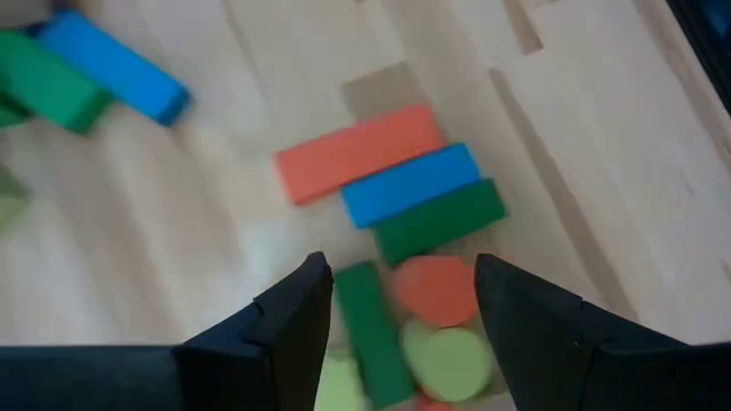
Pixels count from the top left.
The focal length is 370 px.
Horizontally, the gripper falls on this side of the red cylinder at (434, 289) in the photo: left
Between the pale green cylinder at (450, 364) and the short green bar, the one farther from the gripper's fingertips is the short green bar.
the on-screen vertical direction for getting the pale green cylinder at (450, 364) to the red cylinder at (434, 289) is up
